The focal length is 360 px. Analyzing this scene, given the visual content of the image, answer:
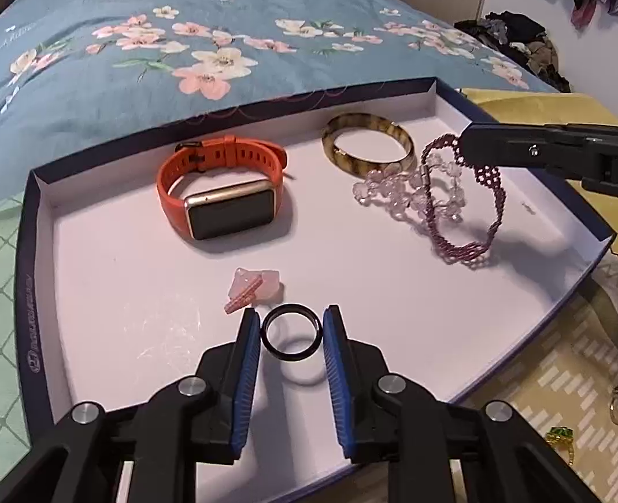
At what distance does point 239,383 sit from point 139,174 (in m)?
0.148

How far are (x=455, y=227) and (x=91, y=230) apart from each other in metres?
0.199

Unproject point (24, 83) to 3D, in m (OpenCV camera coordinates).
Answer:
(-0.438, -0.252, 0.371)

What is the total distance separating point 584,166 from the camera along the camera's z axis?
0.315 feet

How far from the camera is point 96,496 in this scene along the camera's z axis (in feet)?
0.157

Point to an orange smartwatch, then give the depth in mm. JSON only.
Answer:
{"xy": [222, 193], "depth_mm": 153}

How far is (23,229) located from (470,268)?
22.0 cm

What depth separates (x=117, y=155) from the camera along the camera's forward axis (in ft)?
0.564

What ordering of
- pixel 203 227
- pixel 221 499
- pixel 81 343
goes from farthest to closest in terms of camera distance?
1. pixel 203 227
2. pixel 81 343
3. pixel 221 499

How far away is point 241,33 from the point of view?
59.3 cm

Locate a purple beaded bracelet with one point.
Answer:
(465, 213)

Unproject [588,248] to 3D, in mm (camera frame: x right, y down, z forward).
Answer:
(181, 2, 177)

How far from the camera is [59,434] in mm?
55

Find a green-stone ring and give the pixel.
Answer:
(561,436)

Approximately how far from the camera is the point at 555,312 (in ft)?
0.411

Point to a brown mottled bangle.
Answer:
[367, 143]

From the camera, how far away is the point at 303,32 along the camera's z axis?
631mm

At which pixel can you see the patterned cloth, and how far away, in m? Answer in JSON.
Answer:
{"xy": [575, 375], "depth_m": 0.136}

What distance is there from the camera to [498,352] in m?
0.143

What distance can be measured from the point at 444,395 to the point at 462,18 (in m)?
2.165

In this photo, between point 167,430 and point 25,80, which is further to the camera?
point 25,80

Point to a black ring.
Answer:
(290, 336)

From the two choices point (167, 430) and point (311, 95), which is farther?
point (311, 95)
